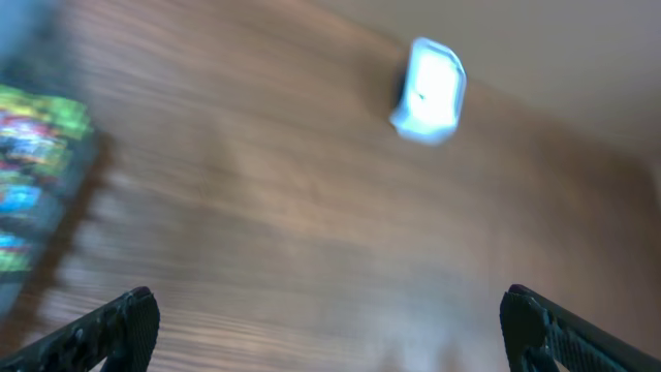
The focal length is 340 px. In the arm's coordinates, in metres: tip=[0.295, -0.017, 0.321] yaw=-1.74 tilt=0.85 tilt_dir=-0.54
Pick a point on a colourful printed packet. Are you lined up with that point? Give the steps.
Colourful printed packet: at (29, 186)
Going straight down, the gripper lands at: (219, 296)
Error right in the picture ≈ -0.183 m
Error up in the picture ≈ 0.093 m
Picture right, in the arm's axes = (cos(yaw), sin(yaw)) = (cos(-1.74), sin(-1.74)) = (-0.168, -0.986)
Picture up, in the arm's axes = (-sin(yaw), cos(yaw)) = (0.986, -0.168)
Move = error right × picture right + error up × picture up = -0.183 × (-0.168, -0.986) + 0.093 × (0.986, -0.168) = (0.122, 0.165) m
Target = tip + move = (0.295, -0.017) + (0.122, 0.165) = (0.417, 0.148) m
Length of the move = √(0.122² + 0.165²) = 0.205 m
Lined up (within 0.02 m)? 0.205 ≥ 0.02, so no
